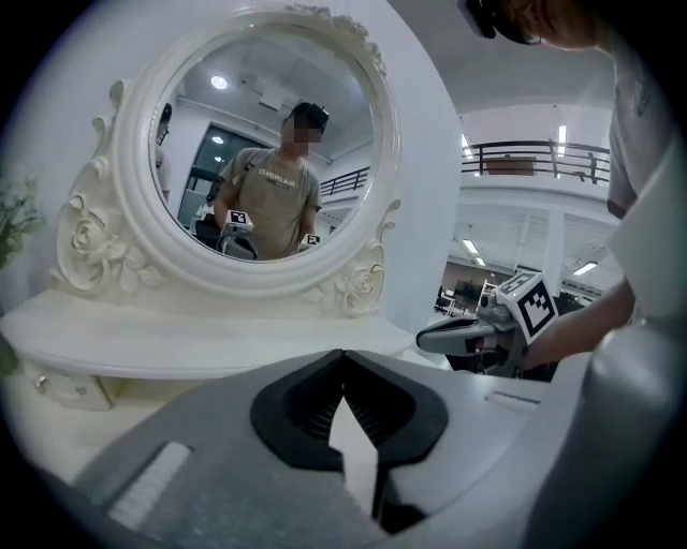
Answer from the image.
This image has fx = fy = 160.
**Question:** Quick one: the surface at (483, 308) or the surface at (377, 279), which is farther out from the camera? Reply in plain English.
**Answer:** The surface at (377, 279), by depth.

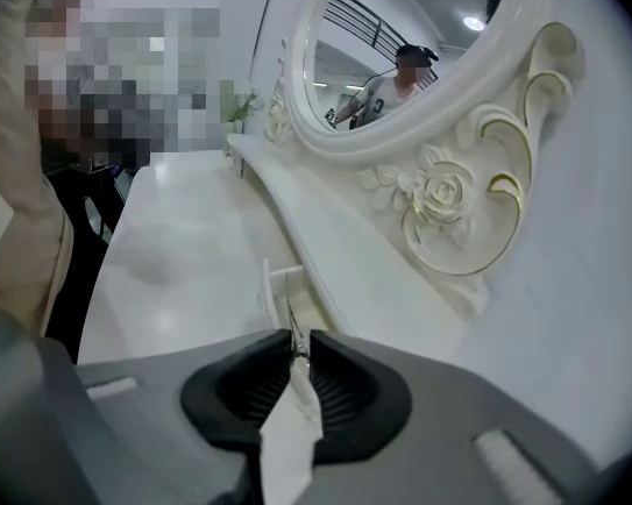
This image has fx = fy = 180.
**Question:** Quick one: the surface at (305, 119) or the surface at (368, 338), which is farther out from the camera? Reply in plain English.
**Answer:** The surface at (305, 119), by depth.

